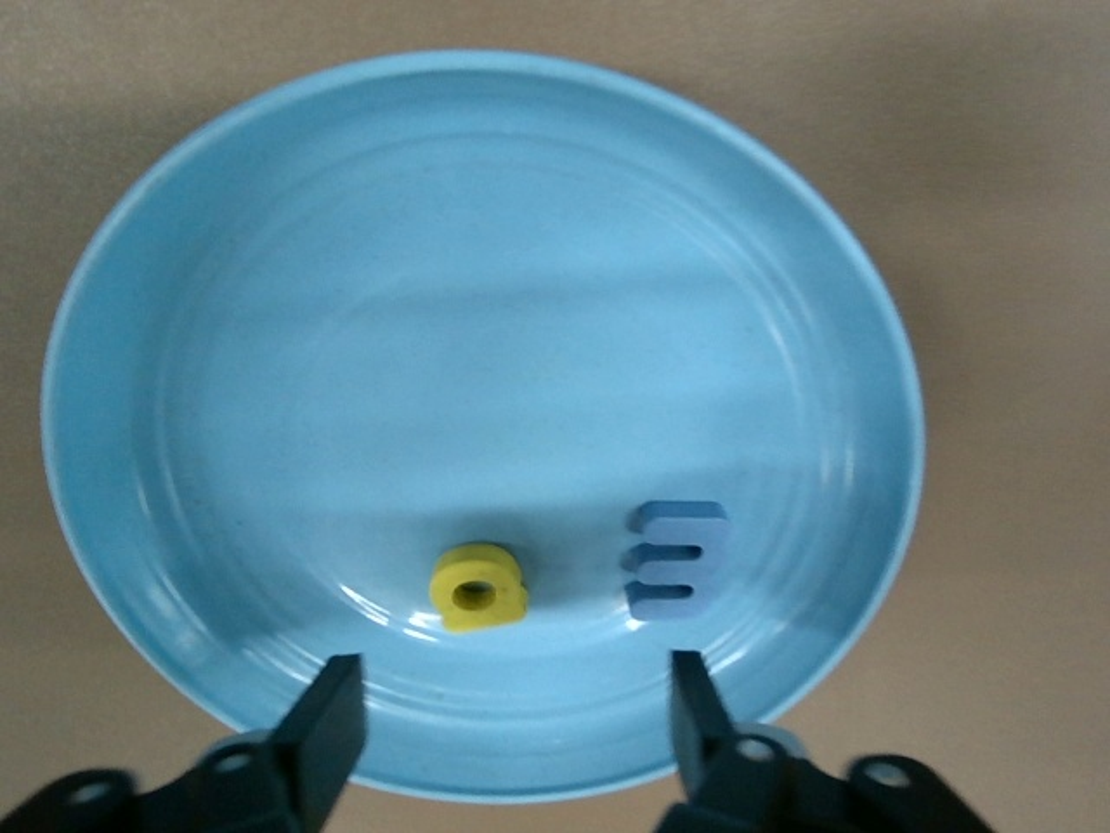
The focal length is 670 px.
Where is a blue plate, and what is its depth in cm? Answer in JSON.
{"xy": [484, 313], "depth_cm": 15.4}
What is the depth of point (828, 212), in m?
0.126
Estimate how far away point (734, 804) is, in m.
0.093
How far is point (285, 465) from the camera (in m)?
0.169
